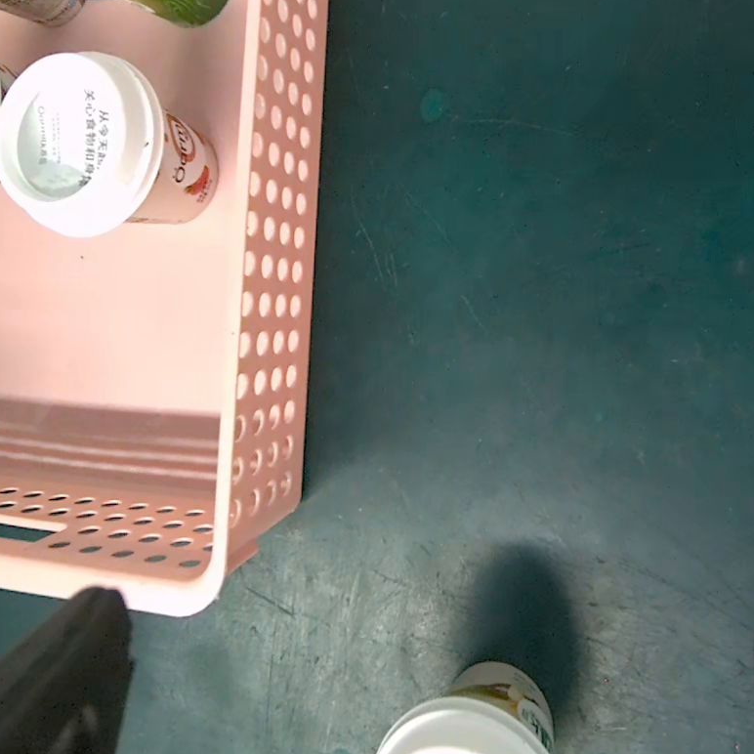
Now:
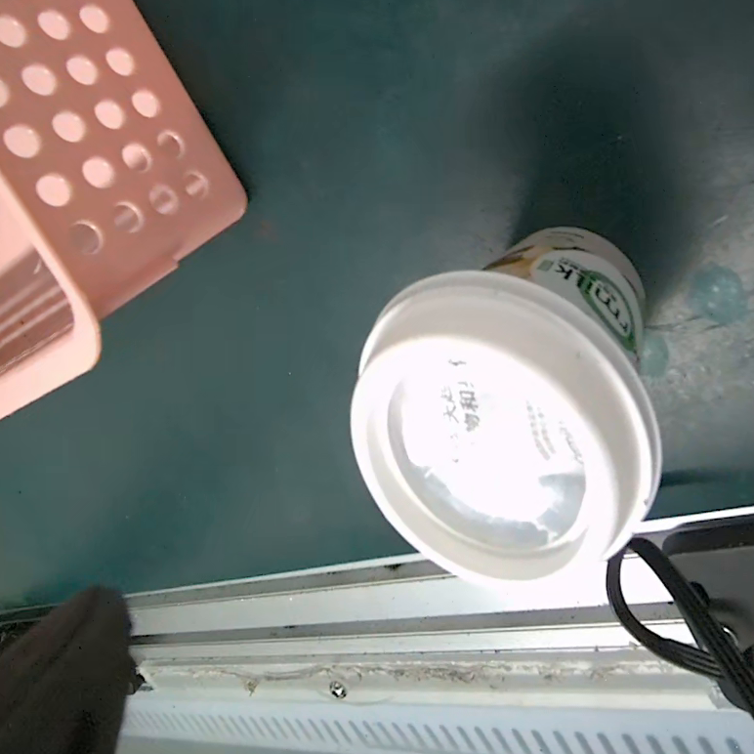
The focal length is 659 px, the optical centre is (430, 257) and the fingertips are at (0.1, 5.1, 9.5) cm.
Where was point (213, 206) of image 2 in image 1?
[284, 501]
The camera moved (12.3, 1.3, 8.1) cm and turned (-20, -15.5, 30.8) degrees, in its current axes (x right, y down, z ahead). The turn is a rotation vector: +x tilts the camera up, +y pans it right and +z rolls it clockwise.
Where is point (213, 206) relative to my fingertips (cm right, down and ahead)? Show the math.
Same point in image 1: (284, 501)
Lens distortion: small
Corrected for the turn = (284, 501) rotated by (20, 15.5, -30.8) degrees = (538, 260)
Disparity in x = 538 - 213 = 325 px
Pixels from centre = 538 - 430 = 108 px
Depth = (focal length · move right - pixels from centre · move ahead) / disparity = (659 · 12.3 - 108 · 8.1) / 325 = (8105.7 - 874.8) / 325 = 7230.9 / 325 = 22.2 cm
Right of the camera = (x - centre x) · depth / focal length = (213 - 430) · 22.2 / 659 = -7.3 cm
Down from the camera = (y - centre y) · depth / focal length = (206 - 257) · 22.2 / 659 = -1.7 cm
Offset = (right, down, depth) - fingertips = (-7.3, -1.7, 22.2) - (0.1, 5.1, 9.5) = (-7.4, -6.8, 12.7) cm
Is that point where the fingertips would close? no
